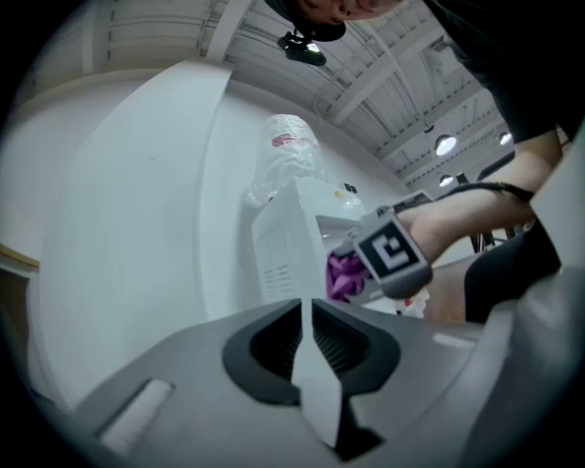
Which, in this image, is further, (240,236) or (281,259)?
(240,236)

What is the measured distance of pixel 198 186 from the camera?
0.55m

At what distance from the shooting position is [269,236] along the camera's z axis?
35.7 cm

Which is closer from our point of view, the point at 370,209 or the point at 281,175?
the point at 281,175

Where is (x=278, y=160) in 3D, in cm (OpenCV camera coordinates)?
(-6.5, -21.8, 39.8)

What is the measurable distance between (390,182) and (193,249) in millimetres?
3483

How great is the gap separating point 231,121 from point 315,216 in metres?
1.13

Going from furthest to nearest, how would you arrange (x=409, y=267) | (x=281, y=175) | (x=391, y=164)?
(x=391, y=164)
(x=281, y=175)
(x=409, y=267)

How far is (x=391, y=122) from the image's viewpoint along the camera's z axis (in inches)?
80.02

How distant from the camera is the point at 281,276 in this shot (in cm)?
31.3

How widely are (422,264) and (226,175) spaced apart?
0.81 metres

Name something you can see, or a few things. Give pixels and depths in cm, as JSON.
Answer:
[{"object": "dispenser", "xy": [284, 241], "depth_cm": 30.1}]

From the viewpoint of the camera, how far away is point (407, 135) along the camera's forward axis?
86.55 inches

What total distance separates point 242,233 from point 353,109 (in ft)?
7.58

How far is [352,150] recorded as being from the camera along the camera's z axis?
197.4 cm

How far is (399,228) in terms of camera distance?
0.09m

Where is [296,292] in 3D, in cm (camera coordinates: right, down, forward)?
(-0.5, 12.9, 27.0)

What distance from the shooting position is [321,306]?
92 mm
